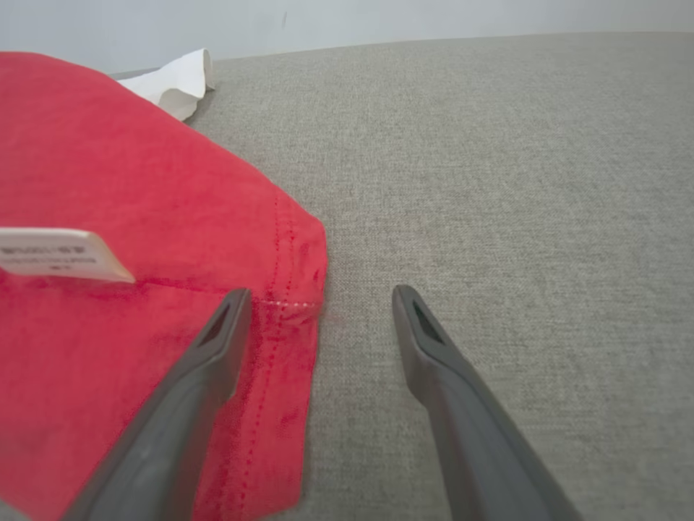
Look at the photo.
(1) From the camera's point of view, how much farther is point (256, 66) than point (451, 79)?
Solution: 5.7 cm
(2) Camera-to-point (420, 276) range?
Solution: 13.0 cm
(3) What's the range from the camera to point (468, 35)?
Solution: 48.6 cm
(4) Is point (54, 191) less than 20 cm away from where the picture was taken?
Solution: Yep
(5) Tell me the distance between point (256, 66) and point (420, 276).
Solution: 25.4 cm
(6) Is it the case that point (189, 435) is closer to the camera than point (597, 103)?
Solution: Yep
